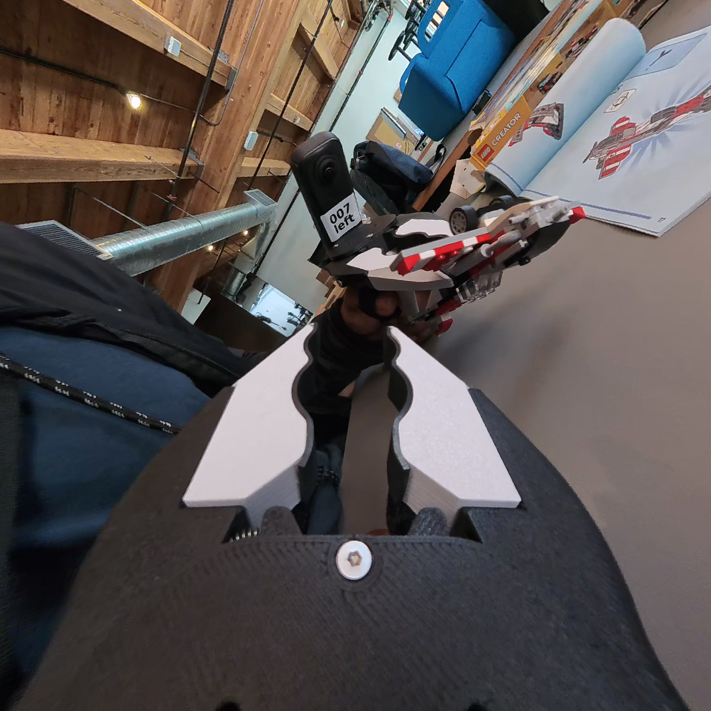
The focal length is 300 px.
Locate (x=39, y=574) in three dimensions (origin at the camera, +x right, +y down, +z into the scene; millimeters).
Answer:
(-166, 115, 156)

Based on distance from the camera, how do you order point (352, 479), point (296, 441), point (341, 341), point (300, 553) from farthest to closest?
point (341, 341)
point (352, 479)
point (296, 441)
point (300, 553)

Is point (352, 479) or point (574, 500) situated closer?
point (574, 500)

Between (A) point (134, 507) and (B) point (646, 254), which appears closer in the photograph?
(A) point (134, 507)

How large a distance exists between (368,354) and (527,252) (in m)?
0.203

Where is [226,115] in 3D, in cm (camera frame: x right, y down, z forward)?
(-173.8, -322.1, 400.7)

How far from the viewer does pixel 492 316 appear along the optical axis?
23.0 cm

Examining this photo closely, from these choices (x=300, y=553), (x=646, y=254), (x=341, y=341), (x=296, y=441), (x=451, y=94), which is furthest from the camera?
(x=451, y=94)

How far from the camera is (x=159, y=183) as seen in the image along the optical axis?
395.5 cm

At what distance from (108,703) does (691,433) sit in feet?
0.498

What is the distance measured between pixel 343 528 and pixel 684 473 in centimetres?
21.6

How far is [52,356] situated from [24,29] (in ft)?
11.581

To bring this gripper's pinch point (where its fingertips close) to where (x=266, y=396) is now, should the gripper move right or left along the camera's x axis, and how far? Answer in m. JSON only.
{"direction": "left", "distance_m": 0.025}

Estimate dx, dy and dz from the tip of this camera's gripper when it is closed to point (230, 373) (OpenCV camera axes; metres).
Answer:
(-0.141, 0.035, 0.186)

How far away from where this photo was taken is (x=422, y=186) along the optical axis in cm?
96.2

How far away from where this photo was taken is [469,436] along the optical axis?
0.258 feet

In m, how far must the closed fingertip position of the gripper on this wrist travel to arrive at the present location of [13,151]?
3.501

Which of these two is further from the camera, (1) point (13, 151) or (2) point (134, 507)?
(1) point (13, 151)

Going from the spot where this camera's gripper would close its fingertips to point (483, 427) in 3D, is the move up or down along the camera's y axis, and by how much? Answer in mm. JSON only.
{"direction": "down", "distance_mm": 34}

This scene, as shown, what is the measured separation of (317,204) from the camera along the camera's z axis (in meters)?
0.262

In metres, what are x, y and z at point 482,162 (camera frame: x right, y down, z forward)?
(0.169, -0.258, 0.397)

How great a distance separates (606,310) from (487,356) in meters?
0.071

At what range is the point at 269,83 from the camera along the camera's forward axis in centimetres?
389.0

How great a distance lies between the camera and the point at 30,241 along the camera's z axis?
280mm

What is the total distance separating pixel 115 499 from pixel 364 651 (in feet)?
0.786

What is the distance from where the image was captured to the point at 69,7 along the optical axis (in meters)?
2.177

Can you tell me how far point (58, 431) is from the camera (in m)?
0.200
